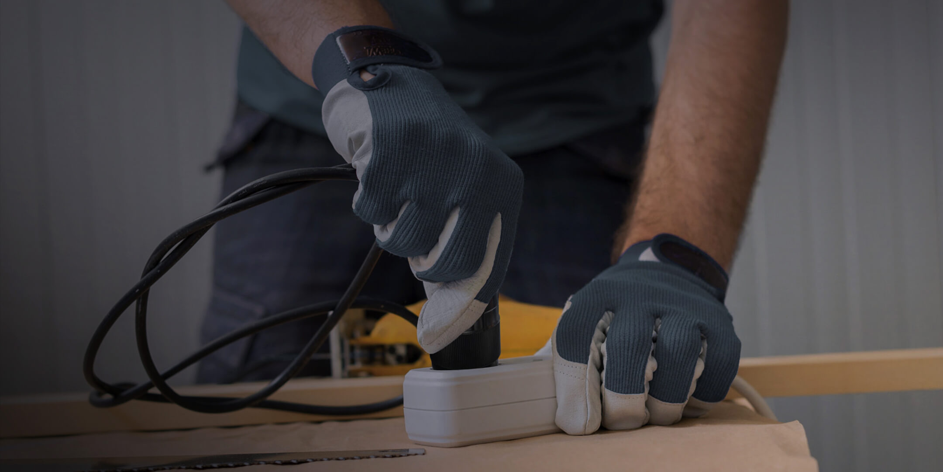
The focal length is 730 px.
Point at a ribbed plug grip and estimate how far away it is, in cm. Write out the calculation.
Location: (473, 344)
Opposite edges: (436, 369), (500, 320)
Size in pixels = √((500 − 436)² + (369 − 320)²) = 81 px
True size ≈ 5.2 cm
Distance = focal length × true size ÷ size in pixels = 730 × 5.2 ÷ 81 = 46.9 cm
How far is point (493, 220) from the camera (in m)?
0.456
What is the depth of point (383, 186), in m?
0.440
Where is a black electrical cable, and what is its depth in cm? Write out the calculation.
Location: (298, 362)
Opposite edges: (91, 385), (374, 244)
Size in pixels = √((374 − 91)² + (385 − 244)²) = 316 px
True size ≈ 23.7 cm
Distance = focal length × true size ÷ size in pixels = 730 × 23.7 ÷ 316 = 54.8 cm
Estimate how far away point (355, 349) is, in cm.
78.9
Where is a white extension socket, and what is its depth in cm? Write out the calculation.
Location: (480, 403)
Opposite edges: (404, 411), (555, 393)
Size in pixels = √((555 − 404)² + (411 − 393)²) = 152 px
True size ≈ 9.4 cm
Distance = focal length × true size ÷ size in pixels = 730 × 9.4 ÷ 152 = 45.1 cm
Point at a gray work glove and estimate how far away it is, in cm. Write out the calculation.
Location: (420, 174)
Opposite edges: (355, 26), (482, 310)
Size in pixels = √((482 − 355)² + (310 − 26)²) = 311 px
True size ≈ 19.0 cm
Distance = focal length × true size ÷ size in pixels = 730 × 19.0 ÷ 311 = 44.6 cm
